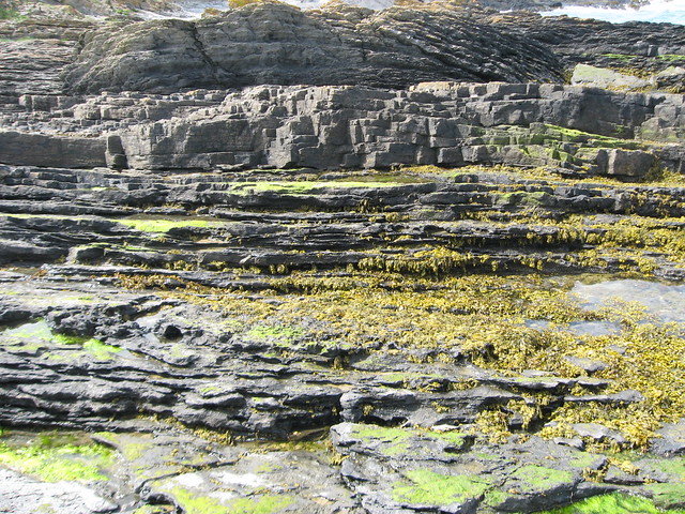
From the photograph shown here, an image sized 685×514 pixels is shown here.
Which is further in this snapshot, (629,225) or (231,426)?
(629,225)

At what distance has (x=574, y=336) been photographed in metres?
8.09

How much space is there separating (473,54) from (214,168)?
1274cm

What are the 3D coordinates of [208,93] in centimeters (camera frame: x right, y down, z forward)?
(-467, -567, 1733)

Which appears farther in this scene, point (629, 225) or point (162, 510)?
point (629, 225)

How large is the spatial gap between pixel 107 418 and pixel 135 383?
23.1 inches

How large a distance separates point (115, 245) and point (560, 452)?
9112mm

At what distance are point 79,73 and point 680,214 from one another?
21.2m

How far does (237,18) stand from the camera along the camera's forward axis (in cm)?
2053

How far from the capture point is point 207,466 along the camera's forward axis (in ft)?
20.5

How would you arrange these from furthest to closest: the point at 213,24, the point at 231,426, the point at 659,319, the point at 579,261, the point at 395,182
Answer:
the point at 213,24, the point at 395,182, the point at 579,261, the point at 659,319, the point at 231,426

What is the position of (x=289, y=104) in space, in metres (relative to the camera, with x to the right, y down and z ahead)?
(-1.52, -4.37, 14.30)

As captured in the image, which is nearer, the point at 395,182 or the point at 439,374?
the point at 439,374

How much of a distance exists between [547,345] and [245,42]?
17.6m

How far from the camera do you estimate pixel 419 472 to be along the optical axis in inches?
225

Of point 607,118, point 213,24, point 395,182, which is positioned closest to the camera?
point 395,182

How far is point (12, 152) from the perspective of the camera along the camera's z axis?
1431 cm

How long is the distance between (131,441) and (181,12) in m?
37.4

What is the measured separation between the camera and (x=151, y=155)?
46.8 feet

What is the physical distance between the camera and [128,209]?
1178 cm

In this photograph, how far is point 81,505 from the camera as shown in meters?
5.90

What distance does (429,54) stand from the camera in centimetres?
2047

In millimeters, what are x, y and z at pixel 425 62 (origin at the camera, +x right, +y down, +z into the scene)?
(3346, -7837, 20109)
